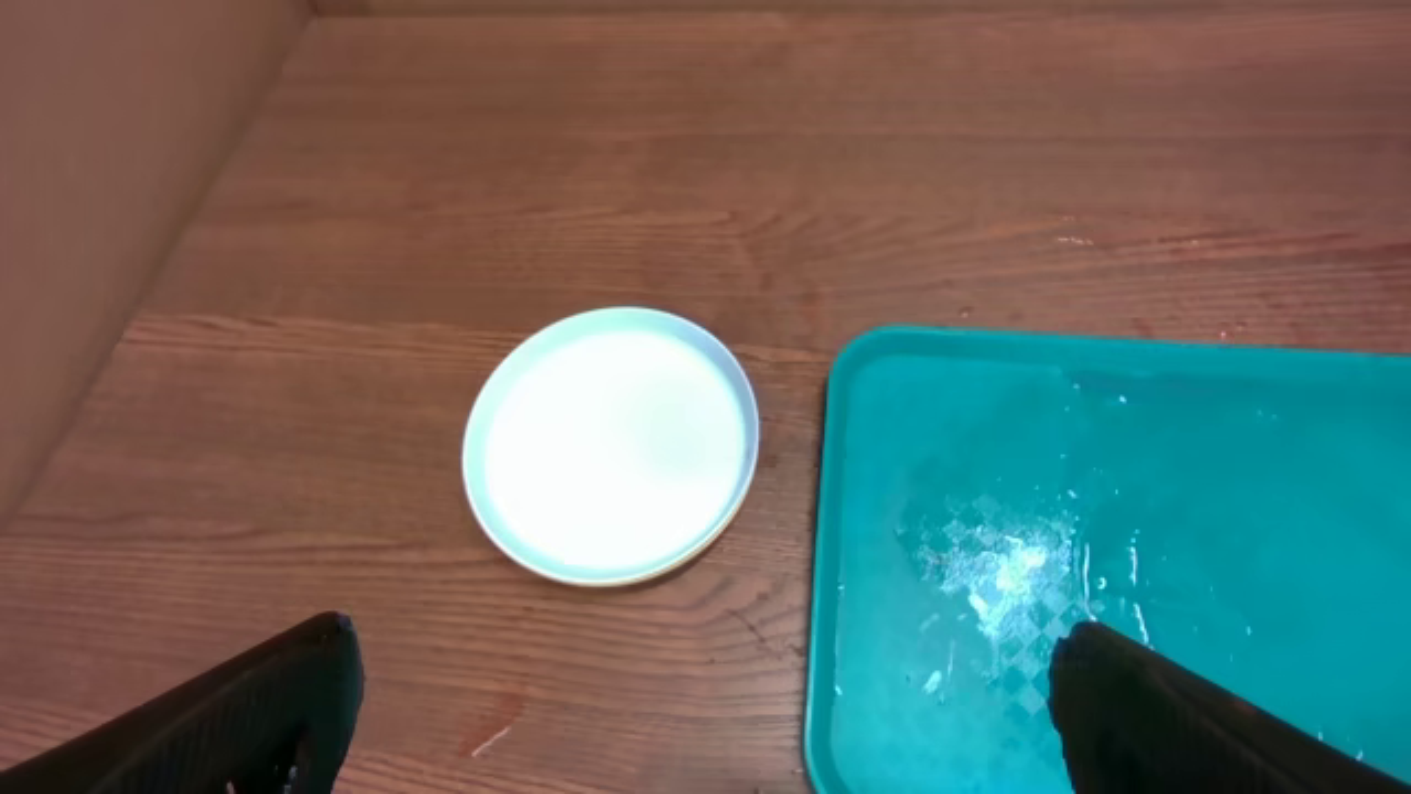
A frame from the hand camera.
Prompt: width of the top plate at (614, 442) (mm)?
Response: approx. 185 millimetres

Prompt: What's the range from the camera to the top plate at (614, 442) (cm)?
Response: approx. 46.4 centimetres

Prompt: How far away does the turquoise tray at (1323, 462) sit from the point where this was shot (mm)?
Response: approx. 421 millimetres

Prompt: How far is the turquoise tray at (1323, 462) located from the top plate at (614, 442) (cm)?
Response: approx. 42.9 centimetres

